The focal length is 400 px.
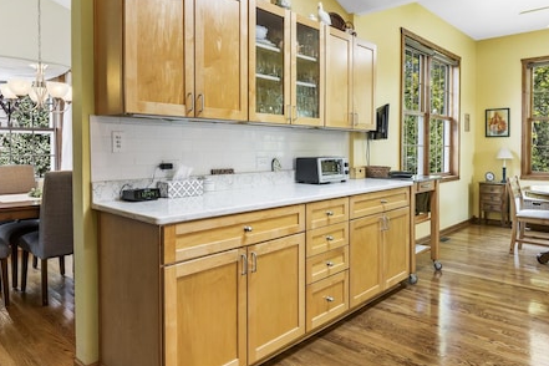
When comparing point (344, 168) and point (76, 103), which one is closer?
point (76, 103)

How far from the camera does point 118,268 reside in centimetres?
205

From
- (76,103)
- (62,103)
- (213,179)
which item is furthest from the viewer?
(62,103)

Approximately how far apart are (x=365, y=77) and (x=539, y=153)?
3.94 metres

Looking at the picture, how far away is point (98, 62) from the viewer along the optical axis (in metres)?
2.10

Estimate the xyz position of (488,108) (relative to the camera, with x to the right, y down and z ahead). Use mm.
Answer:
(3409, -1176, 6097)

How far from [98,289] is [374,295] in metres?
1.85

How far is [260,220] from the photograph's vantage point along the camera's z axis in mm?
2120

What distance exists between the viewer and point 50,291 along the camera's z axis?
360 cm

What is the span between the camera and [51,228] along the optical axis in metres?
3.20

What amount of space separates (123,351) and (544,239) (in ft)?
14.7

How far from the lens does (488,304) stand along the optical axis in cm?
306

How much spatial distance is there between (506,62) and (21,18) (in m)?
6.69

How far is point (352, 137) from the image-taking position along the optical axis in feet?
12.5

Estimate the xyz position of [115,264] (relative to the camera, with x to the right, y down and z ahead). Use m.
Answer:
(-0.78, 0.40, 2.08)

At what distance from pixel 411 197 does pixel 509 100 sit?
3704 mm

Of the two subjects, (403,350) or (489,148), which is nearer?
(403,350)

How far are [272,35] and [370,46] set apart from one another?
3.89 feet

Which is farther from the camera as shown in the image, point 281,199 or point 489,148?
point 489,148

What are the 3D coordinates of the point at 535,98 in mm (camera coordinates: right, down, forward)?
(3930, -1258, 5701)

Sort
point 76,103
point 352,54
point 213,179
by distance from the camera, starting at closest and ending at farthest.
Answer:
point 76,103
point 213,179
point 352,54

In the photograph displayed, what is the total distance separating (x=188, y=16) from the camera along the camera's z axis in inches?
83.2

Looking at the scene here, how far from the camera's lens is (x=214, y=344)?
6.50ft
